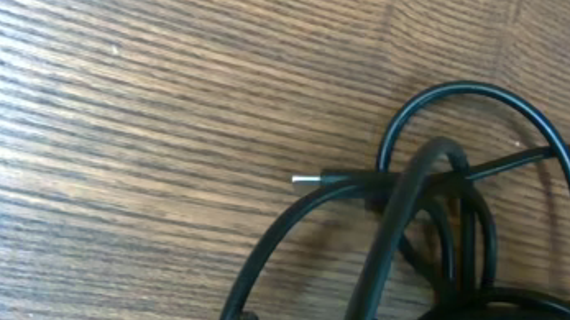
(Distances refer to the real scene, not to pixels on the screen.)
dist pixel <176, 64> to pixel <516, 23>?
Answer: 9.7 cm
What's the camera depth reading for pixel <86, 51>?
Answer: 12.5 cm
Camera distance of pixel <516, 23>?
Answer: 15.1 cm
